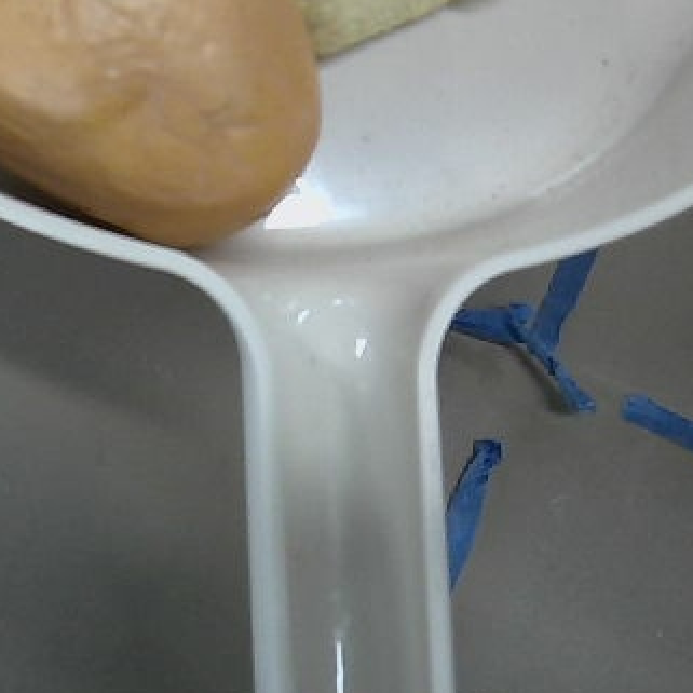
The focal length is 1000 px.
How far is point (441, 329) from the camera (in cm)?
14.7
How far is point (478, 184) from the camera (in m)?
0.197
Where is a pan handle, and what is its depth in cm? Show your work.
Location: (342, 424)
Edge pixels: (253, 604), (447, 598)
Span in pixels = sqrt((447 - 253)**2 + (604 - 598)**2) = 194 px
Actual span ~ 2.7 cm
Distance from the camera = focal length * actual span / span in pixels = 1000 * 2.7 / 194 = 13.9 cm
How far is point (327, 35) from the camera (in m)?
0.200
